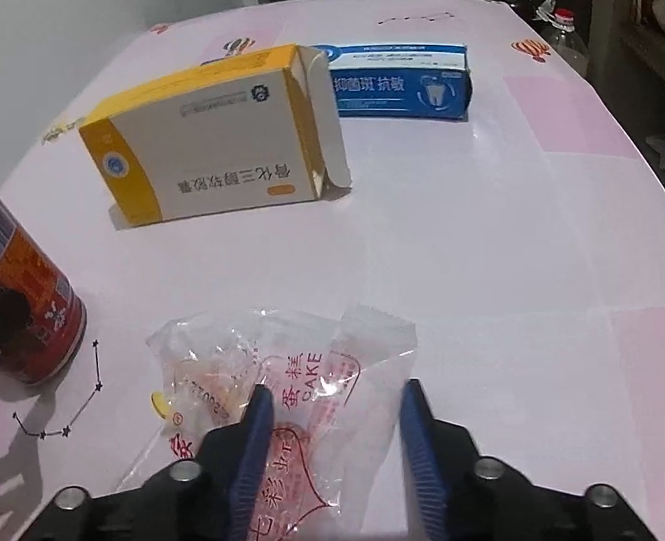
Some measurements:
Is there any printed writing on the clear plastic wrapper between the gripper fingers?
Yes, the wrapper has red printed writing on it.
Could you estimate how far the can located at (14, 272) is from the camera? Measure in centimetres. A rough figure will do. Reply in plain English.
The can located at (14, 272) is at a depth of 13 centimetres.
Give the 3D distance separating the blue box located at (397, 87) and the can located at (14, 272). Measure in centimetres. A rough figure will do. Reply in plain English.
The distance separating the blue box located at (397, 87) and the can located at (14, 272) is roughly 22 centimetres.
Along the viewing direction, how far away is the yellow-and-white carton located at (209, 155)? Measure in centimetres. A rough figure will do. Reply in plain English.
The yellow-and-white carton located at (209, 155) sits 18 centimetres from the camera.
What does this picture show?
A black gripper reaches toward a clear plastic wrapper on a pale patterned tabletop, with two cartons and a red can nearby.
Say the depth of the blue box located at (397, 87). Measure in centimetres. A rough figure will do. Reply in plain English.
The blue box located at (397, 87) has a depth from the camera of 22 centimetres.
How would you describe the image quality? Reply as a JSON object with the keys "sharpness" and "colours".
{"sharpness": "slightly soft", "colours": "somewhat muted"}
